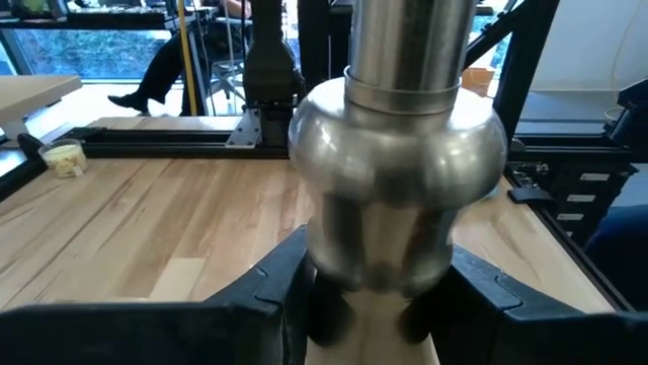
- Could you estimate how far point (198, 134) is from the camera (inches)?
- Around 23.6 inches.
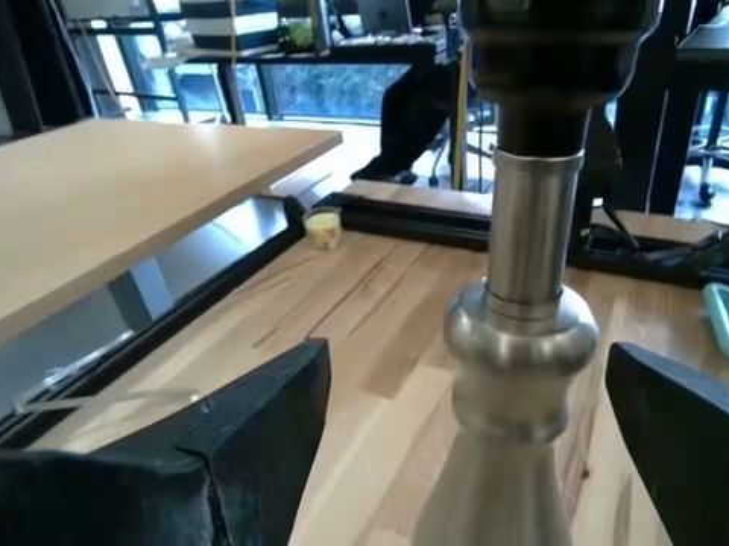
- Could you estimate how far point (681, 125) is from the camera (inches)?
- Around 29.5 inches.
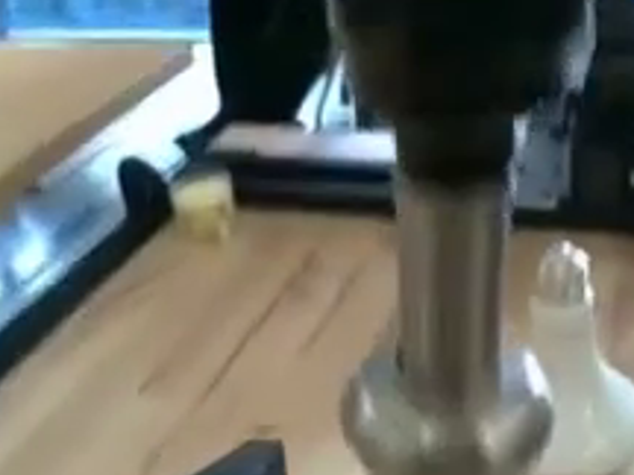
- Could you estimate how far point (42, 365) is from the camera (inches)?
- Around 26.8 inches.
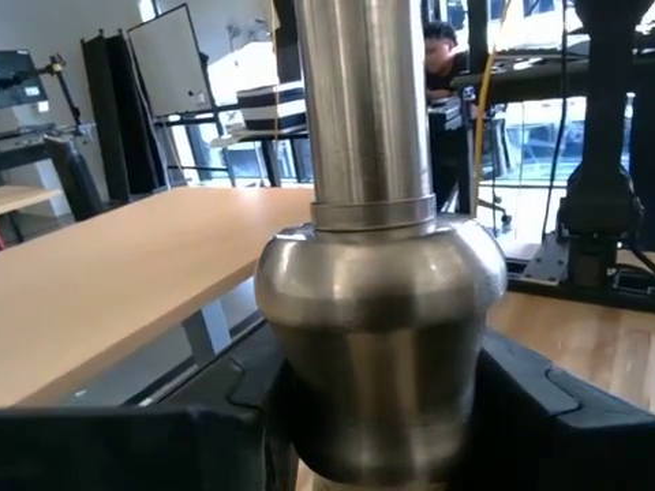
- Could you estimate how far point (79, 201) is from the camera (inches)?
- Around 74.0 inches.
